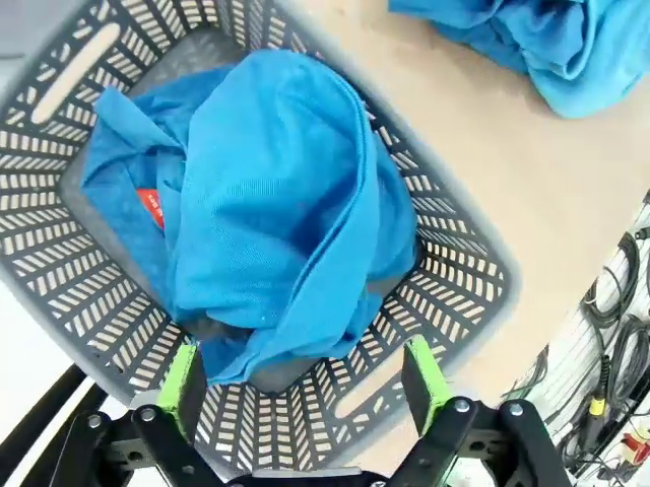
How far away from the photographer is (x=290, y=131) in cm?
17.2

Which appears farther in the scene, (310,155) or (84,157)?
(84,157)

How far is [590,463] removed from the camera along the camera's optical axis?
0.578 m

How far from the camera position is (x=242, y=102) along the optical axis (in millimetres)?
185

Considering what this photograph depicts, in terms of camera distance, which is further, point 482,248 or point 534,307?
point 534,307

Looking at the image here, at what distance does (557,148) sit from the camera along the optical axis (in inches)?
12.55

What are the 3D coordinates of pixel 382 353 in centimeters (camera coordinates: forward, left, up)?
(26.1, -4.7, -7.6)

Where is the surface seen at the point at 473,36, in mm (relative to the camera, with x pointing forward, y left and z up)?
(256, -132, 181)

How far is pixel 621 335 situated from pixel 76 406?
2.903ft

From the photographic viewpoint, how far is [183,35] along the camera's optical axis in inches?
9.76

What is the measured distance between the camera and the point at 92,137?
24.3 centimetres

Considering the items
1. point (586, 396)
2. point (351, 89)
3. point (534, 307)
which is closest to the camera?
point (351, 89)

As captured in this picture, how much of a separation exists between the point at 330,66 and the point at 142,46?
0.505 ft

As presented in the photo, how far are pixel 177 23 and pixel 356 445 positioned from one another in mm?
321

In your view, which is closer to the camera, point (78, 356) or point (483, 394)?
point (78, 356)

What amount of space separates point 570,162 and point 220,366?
0.392 m

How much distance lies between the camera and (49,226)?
228mm

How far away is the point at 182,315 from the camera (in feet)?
0.919

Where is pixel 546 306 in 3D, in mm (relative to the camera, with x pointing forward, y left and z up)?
(353, -254, -63)

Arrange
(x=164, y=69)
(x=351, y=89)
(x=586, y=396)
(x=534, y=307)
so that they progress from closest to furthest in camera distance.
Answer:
(x=351, y=89) → (x=164, y=69) → (x=534, y=307) → (x=586, y=396)

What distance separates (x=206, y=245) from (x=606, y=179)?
1.426ft

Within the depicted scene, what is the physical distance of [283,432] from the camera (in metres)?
0.267

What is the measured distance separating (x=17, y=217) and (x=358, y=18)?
0.311 meters
